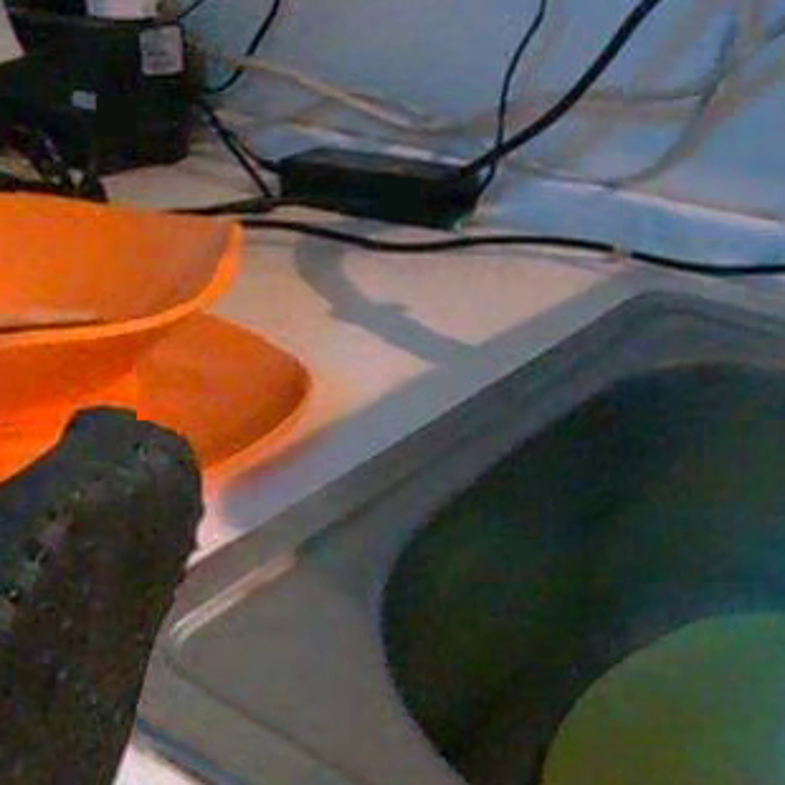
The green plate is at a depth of 446 mm.
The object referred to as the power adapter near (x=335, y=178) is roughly 140 mm long.
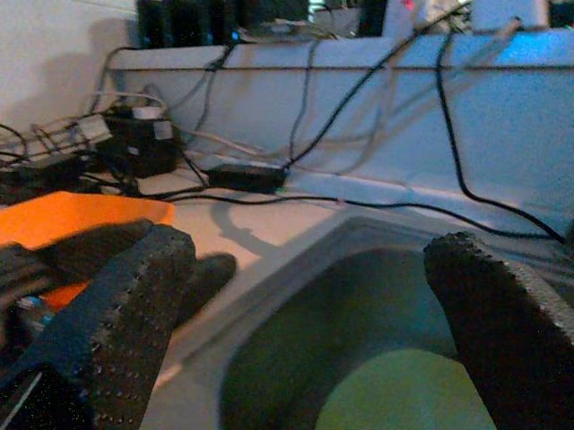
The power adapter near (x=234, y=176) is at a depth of 595 mm.
